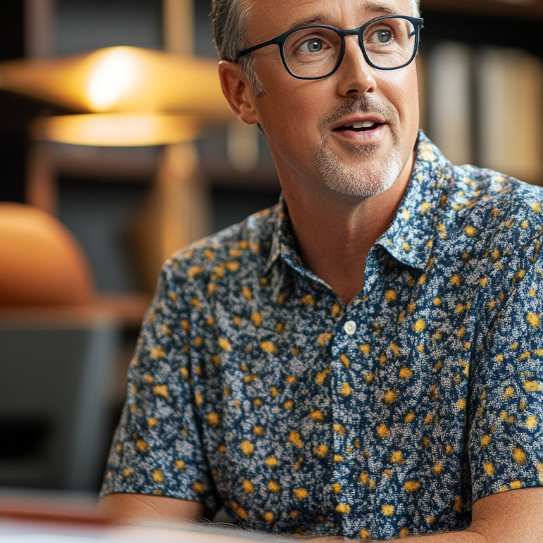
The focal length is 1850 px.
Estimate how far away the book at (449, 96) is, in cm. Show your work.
Opposite edges: (450, 42), (451, 162)
True size ~ 32.5 cm
Size in the image = sqrt((451 - 450)**2 + (162 - 42)**2) = 120 px
Depth = focal length * true size / size in the image = 1850 * 32.5 / 120 = 501.0 cm
